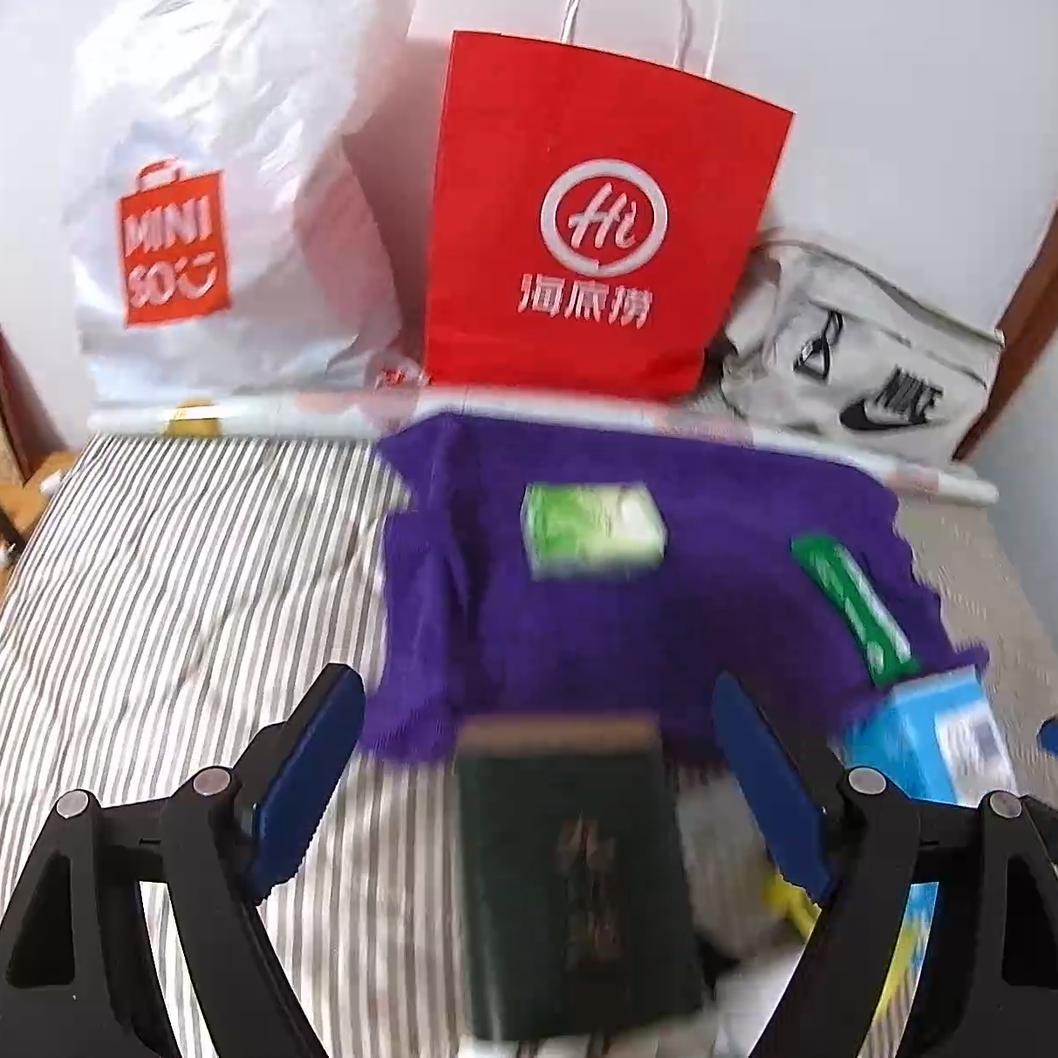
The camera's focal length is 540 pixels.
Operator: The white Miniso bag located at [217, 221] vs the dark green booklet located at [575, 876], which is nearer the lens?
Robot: the dark green booklet
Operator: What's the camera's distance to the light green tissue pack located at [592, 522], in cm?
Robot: 29.6 cm
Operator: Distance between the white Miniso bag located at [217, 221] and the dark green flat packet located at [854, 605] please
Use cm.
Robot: 46.8 cm
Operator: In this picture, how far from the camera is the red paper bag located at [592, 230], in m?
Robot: 0.316 m
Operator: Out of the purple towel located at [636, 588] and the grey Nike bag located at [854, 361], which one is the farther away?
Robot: the grey Nike bag
